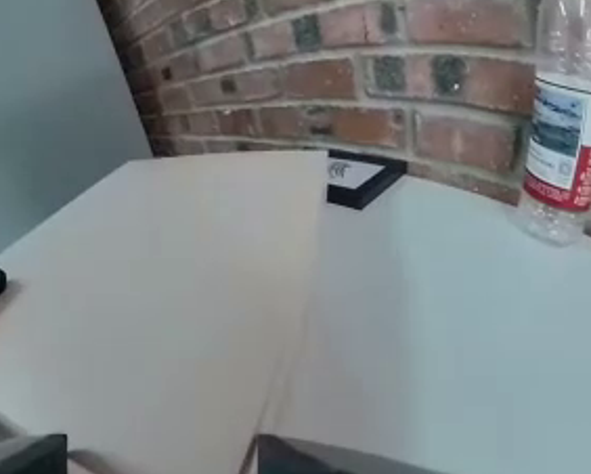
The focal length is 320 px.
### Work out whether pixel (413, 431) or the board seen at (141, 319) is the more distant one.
Pixel (413, 431).

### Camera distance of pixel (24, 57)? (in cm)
42.2 cm.

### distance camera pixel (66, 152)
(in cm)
53.1 cm.

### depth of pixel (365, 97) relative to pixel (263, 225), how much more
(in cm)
23.4 cm.

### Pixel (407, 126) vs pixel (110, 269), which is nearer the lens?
Pixel (110, 269).

